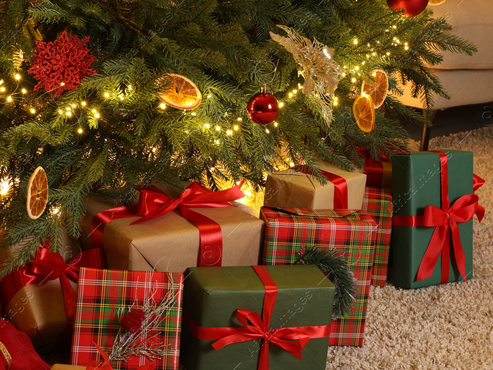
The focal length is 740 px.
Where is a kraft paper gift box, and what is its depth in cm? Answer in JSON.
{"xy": [171, 236], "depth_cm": 113.4}
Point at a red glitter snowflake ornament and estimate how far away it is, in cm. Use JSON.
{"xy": [61, 63], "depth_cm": 111.1}
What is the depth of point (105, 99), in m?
1.14
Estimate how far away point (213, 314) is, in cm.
105.8
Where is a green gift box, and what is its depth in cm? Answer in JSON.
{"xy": [433, 217], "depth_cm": 135.8}
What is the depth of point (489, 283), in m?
1.41
